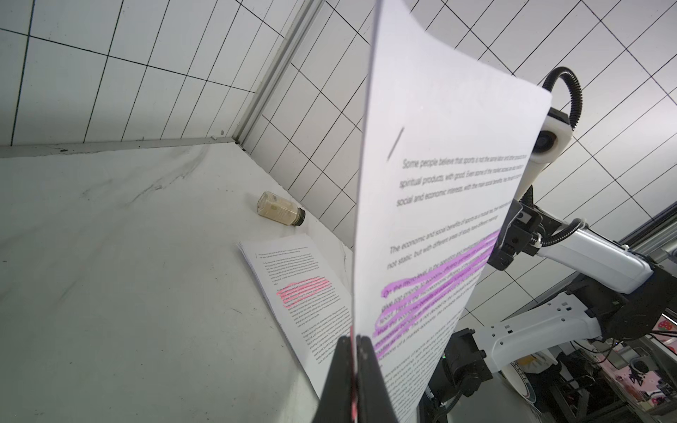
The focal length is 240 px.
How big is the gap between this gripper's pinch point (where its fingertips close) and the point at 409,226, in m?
0.051

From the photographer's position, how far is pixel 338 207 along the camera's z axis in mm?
760

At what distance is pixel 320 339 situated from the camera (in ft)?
1.374

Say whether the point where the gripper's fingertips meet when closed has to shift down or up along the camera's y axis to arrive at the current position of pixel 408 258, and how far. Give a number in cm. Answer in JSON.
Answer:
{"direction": "up", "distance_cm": 3.2}

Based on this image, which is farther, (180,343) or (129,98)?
(129,98)

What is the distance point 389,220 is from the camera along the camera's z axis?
0.083 meters

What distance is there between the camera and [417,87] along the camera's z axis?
7.1cm

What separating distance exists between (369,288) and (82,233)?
1.286ft

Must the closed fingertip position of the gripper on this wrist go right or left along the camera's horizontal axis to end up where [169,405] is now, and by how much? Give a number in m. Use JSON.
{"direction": "left", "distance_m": 0.185}

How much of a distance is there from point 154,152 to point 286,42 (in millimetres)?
423

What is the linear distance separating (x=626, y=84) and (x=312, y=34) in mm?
754

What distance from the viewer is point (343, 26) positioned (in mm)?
619

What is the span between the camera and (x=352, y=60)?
637 mm

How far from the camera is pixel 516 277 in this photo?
708mm

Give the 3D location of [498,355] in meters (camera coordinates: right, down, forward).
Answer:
(0.271, 0.246, 0.437)

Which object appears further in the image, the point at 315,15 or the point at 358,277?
the point at 315,15

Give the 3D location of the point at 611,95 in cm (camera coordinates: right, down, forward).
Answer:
(59.8, -25.4, 54.4)

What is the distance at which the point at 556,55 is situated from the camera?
0.541m

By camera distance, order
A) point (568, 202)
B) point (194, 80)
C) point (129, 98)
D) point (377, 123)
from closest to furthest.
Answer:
point (377, 123) → point (129, 98) → point (194, 80) → point (568, 202)

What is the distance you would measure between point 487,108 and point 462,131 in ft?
0.063

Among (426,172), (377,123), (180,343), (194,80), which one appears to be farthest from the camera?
(194,80)

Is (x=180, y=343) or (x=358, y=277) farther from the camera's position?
(x=180, y=343)

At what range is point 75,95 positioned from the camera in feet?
1.112

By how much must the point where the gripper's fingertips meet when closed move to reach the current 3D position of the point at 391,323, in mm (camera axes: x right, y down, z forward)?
(18, -4, 12)

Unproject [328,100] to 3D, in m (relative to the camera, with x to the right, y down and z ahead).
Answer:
(-0.062, -0.299, 0.678)

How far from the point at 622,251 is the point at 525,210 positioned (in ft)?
0.855

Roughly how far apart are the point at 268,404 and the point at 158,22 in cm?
53.9
